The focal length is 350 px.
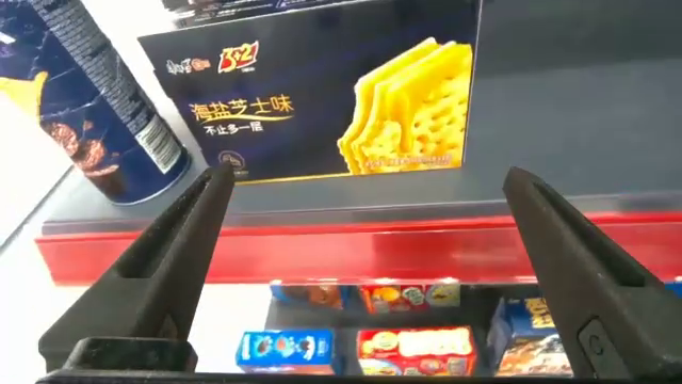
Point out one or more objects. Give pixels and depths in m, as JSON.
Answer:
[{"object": "dark blue cracker box", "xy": [320, 96], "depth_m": 0.184}, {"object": "navy chip can", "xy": [91, 108], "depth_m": 0.197}]

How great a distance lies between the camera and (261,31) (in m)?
0.162

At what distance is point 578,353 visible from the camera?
85 millimetres

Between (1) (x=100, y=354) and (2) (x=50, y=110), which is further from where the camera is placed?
(2) (x=50, y=110)

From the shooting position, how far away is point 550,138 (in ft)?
0.724

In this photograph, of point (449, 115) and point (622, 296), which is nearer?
point (622, 296)

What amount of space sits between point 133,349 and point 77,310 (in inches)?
0.67

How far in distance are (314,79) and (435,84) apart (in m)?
0.060

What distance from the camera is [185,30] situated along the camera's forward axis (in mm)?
167

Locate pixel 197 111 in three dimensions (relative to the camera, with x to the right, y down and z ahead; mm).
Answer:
(-85, -51, 205)

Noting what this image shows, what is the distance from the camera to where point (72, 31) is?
0.177 meters

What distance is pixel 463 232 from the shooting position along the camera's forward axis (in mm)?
198

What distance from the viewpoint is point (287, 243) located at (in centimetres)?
21.9

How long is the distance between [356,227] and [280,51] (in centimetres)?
10.7

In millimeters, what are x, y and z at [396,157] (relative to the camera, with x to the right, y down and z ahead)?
(34, -24, 212)

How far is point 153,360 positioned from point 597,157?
0.243 meters

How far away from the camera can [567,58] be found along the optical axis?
0.272m

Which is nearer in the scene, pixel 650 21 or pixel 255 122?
pixel 255 122
